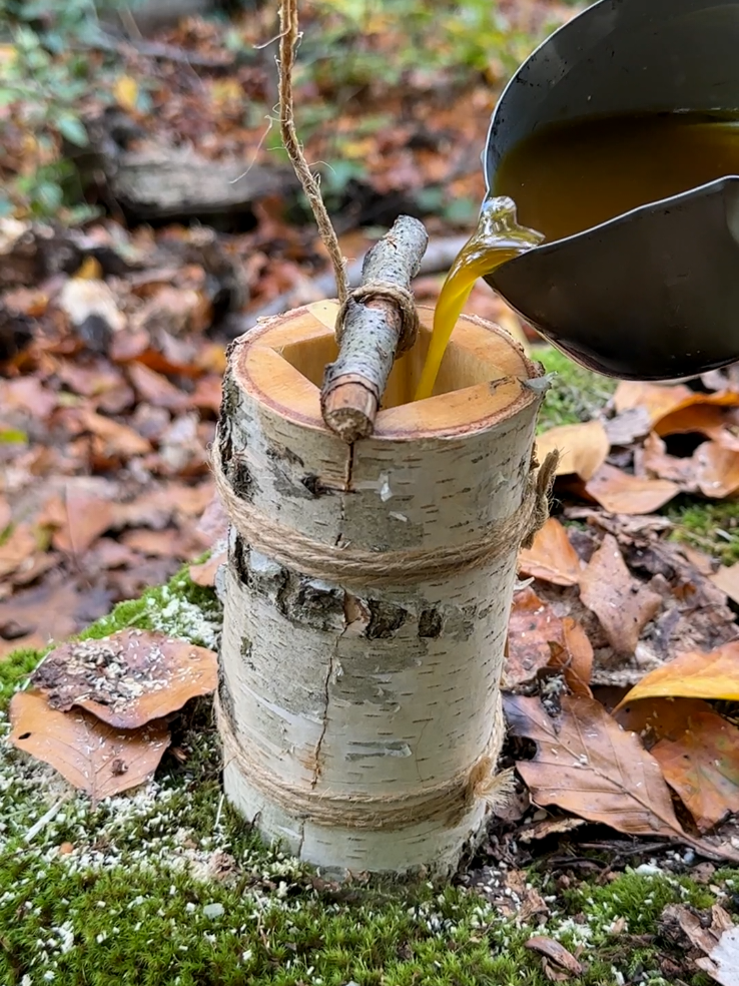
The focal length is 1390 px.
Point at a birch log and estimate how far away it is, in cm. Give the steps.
Pixel: (379, 630)
Opposite edges: (354, 871), (423, 310)
Size in the image = sqrt((423 - 354)^2 + (871 - 310)^2) = 565 px
Physical size: about 16.8 cm
Depth = focal length * physical size / size in the image = 1390 * 16.8 / 565 = 41.3 cm
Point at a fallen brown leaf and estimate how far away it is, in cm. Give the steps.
Pixel: (594, 768)
Opposite edges: (504, 699), (738, 856)
Size in the image = sqrt((738 - 504)^2 + (856 - 699)^2) = 282 px
Physical size: about 9.7 cm
Depth = focal length * physical size / size in the image = 1390 * 9.7 / 282 = 47.8 cm
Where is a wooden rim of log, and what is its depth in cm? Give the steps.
Pixel: (407, 418)
Opposite edges: (232, 358), (536, 394)
Size in the image = sqrt((536 - 232)^2 + (394 - 358)^2) = 306 px
Physical size: about 9.1 cm
Depth = focal length * physical size / size in the image = 1390 * 9.1 / 306 = 41.3 cm
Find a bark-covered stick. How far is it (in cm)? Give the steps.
Pixel: (375, 332)
Opposite edges: (340, 436), (411, 217)
Size in the image = sqrt((411 - 340)^2 + (436 - 217)^2) = 230 px
Physical size: about 6.5 cm
Depth = focal length * physical size / size in the image = 1390 * 6.5 / 230 = 39.3 cm
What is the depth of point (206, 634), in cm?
54.7
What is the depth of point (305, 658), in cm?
41.6
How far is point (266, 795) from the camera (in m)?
0.447
